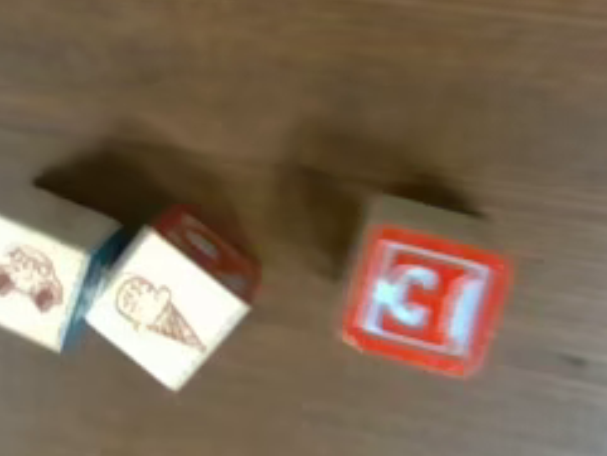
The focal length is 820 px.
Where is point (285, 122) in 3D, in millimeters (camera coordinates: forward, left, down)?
(212, 5, -27)

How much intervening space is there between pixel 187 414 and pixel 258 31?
110mm

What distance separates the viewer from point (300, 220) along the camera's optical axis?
0.219m

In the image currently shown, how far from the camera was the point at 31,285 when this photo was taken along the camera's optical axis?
0.196 m

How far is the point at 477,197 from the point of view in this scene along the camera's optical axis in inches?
8.43

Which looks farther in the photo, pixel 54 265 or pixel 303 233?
pixel 303 233

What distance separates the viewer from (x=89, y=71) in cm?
21.2

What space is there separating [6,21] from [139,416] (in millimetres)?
120

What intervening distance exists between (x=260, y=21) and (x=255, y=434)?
11.5 centimetres

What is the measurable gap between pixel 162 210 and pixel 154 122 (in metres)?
0.024

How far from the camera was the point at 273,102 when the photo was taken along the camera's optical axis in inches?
8.30

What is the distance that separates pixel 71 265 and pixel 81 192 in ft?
0.110

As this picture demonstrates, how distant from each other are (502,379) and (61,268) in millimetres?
117

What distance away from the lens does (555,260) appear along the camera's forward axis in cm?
21.7

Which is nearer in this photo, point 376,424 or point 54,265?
point 54,265

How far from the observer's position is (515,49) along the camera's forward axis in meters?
0.204

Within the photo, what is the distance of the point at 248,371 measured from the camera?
0.231 metres

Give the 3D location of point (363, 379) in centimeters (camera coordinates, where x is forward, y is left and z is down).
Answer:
(22.9, -1.5, 4.1)

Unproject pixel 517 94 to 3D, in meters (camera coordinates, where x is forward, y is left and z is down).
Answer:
(0.207, -0.049, -0.032)

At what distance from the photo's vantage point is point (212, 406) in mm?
235
